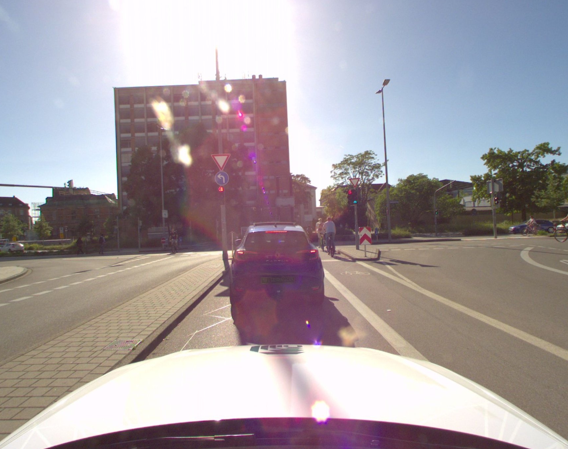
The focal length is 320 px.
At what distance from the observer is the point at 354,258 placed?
45.4 ft

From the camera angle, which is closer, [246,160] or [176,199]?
[176,199]

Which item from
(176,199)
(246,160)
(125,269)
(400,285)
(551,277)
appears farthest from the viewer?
(246,160)

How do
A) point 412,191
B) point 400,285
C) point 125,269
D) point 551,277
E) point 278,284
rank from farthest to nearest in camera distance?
point 412,191
point 125,269
point 551,277
point 400,285
point 278,284

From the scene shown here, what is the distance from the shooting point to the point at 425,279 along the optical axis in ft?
28.3

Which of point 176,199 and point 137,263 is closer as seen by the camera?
point 137,263

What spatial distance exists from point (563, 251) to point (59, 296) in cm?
1817

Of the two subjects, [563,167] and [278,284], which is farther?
[563,167]

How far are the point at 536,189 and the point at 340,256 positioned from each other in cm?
4141

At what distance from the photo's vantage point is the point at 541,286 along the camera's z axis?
300 inches

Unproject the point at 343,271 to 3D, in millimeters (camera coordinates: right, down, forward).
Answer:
(1868, 1486, 10298)

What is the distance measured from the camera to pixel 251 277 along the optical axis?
5.67 metres

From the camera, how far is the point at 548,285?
7643 mm

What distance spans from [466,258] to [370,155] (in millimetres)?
55790

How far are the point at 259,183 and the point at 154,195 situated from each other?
3395 cm

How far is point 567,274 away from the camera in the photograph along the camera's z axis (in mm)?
9194

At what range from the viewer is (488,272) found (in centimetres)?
966

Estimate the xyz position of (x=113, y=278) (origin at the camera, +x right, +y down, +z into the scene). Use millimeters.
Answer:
(-5734, 1774, 10520)

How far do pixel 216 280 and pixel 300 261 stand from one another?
11.3 ft

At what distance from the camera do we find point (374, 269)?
10579 mm

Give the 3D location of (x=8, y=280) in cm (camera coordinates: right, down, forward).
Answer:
(-1038, 207, 1164)

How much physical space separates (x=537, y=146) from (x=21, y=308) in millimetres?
57950

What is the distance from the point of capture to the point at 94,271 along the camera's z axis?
12.8 meters
